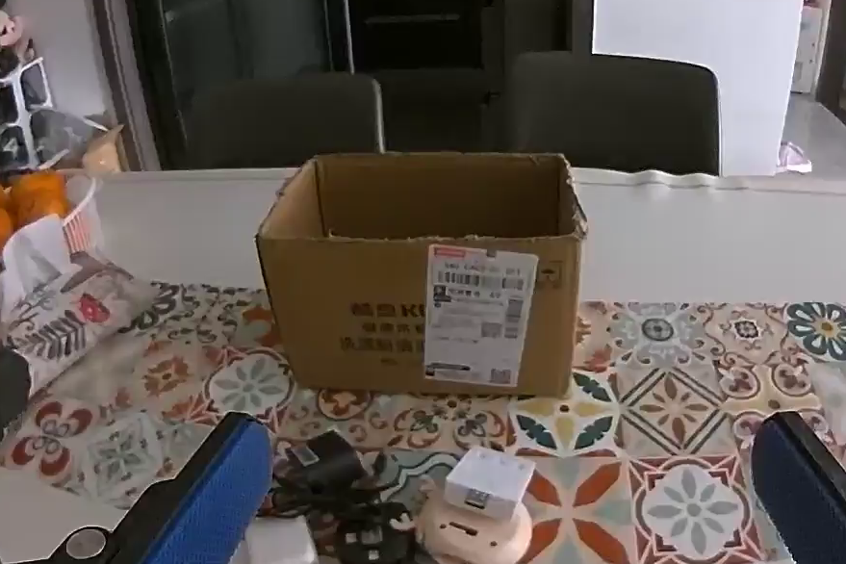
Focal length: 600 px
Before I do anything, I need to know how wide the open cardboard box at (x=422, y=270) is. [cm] 23.4 centimetres
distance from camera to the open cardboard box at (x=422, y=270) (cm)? 40.9 centimetres
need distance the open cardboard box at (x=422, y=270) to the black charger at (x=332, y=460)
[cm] 14.7 centimetres
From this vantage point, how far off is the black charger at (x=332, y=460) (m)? 0.378 metres
